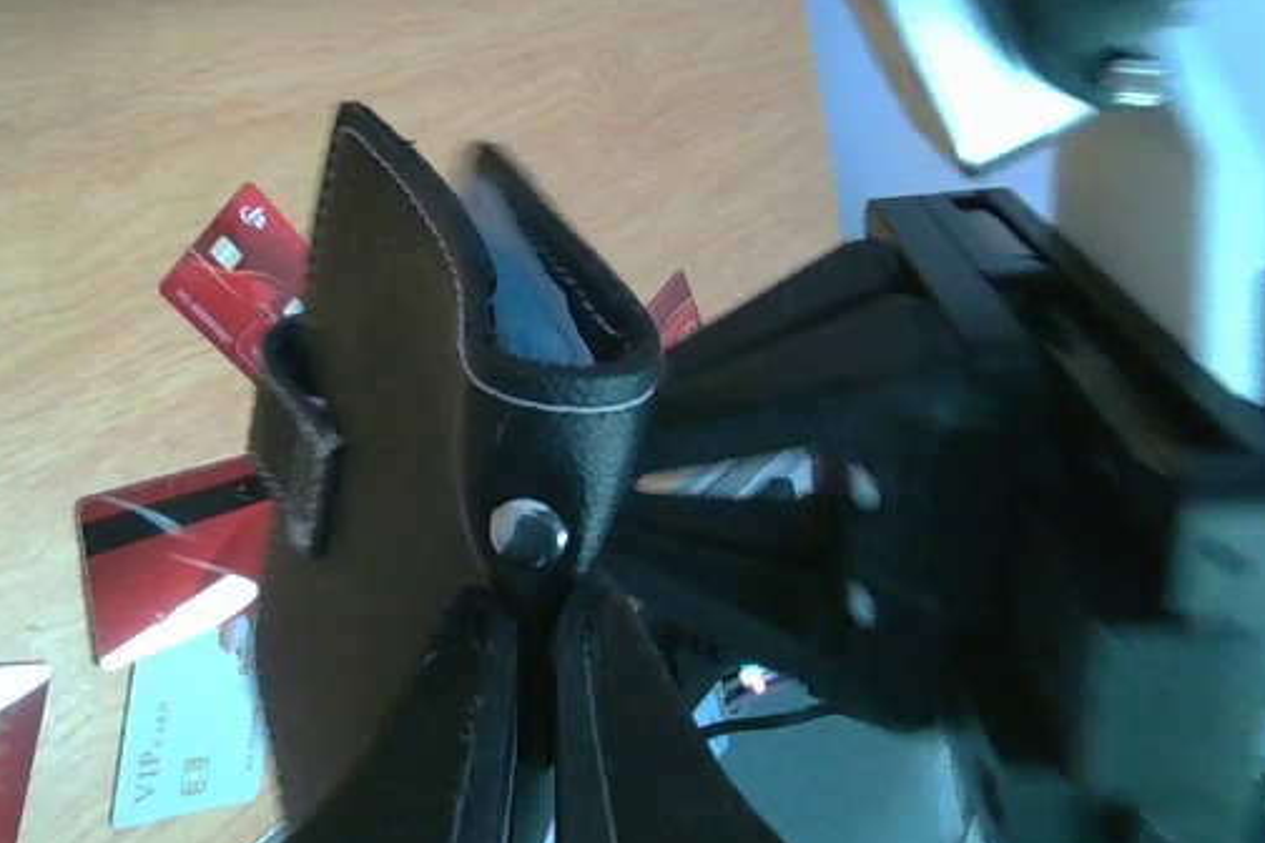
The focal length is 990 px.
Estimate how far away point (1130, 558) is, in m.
0.113
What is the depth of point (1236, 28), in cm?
58.5
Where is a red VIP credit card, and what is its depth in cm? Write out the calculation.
Position in the image: (176, 543)
Edge pixels: (157, 481), (197, 634)
Size in pixels = sqrt((197 - 157)**2 + (634 - 481)**2) = 158 px
Actual size ~ 5.4 cm
Distance from the camera = focal length * actual size / size in pixels = 990 * 5.4 / 158 = 33.8 cm
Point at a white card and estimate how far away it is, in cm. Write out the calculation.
Position in the image: (194, 751)
Edge pixels: (173, 646), (192, 811)
Size in pixels = sqrt((192 - 173)**2 + (811 - 646)**2) = 166 px
Actual size ~ 5.6 cm
Distance from the camera = focal length * actual size / size in pixels = 990 * 5.6 / 166 = 33.4 cm
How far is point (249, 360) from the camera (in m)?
0.348
